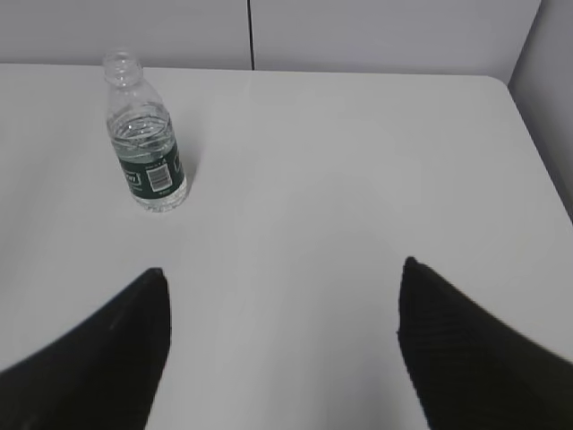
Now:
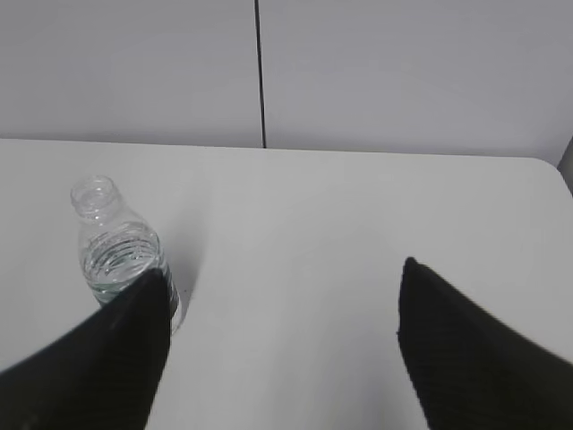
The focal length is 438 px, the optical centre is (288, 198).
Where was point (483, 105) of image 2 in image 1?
[443, 25]
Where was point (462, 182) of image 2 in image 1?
[425, 93]
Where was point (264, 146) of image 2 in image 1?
[253, 68]
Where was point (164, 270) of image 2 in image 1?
[174, 143]
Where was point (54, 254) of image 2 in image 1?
[75, 153]
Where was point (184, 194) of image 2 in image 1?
[184, 106]
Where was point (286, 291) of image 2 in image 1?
[274, 176]
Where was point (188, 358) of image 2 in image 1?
[195, 222]
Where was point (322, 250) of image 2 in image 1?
[304, 146]
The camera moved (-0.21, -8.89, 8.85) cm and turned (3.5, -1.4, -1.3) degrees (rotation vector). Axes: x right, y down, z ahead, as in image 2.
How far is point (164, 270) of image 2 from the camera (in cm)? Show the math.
In image 1: (174, 143)
Lens distortion: small
Corrected for the turn = (174, 143) rotated by (-3.5, 1.4, 1.3) degrees = (187, 168)
Disparity in y = 168 − 270 = -102 px
Pixels from centre = 168 − 198 = -30 px
Depth = (focal length × move down − pixels from centre × move ahead) ÷ disparity = (438 × (-8.89) − (-30) × 8.85) ÷ (-102) = (-3893.82 − (-265.5)) ÷ (-102) = -3628.32 ÷ (-102) = 35.6 cm
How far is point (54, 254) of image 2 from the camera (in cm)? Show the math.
In image 1: (75, 153)
Lens distortion: small
Corrected for the turn = (75, 153) rotated by (-3.5, 1.4, 1.3) degrees = (90, 176)
Disparity in y = 176 − 254 = -78 px
Pixels from centre = 176 − 198 = -22 px
Depth = (focal length × move down − pixels from centre × move ahead) ÷ disparity = (438 × (-8.89) − (-22) × 8.85) ÷ (-78) = (-3893.82 − (-194.7)) ÷ (-78) = -3699.12 ÷ (-78) = 47.4 cm
